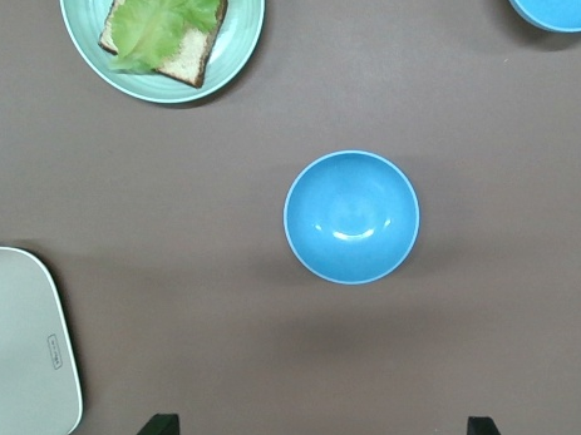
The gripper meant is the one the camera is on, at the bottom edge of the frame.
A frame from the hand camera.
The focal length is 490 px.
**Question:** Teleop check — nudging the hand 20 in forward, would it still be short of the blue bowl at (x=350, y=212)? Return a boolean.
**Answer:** false

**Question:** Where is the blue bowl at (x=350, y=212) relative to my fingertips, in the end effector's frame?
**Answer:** right by 0.1 in / up by 2.5 in / forward by 14.3 in

